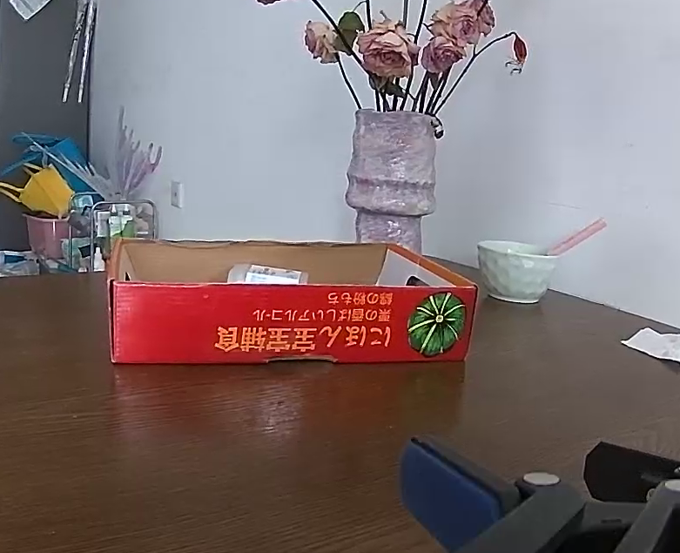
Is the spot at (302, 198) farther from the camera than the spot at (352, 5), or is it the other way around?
The spot at (302, 198) is further away.
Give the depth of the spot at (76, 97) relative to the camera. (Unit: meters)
Approximately 3.06 m.
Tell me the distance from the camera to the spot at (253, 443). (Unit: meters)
Around 0.40 m.
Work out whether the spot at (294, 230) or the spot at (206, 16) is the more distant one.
The spot at (206, 16), it's more distant.
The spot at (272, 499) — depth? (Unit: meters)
Around 0.34 m.
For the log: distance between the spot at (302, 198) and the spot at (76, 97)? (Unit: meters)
I'd say 2.07 m.
